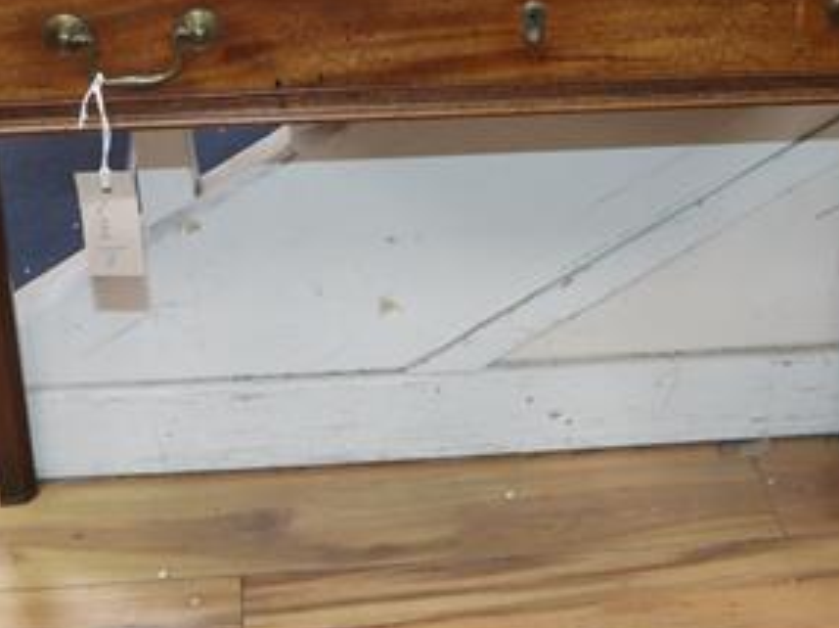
### I'm about to grab the paper price tag. How wide is it?
(A) 0.07 m (B) 0.05 m
B

### Depth reading at the drawer front?
(A) 2.68 m (B) 1.72 m
B

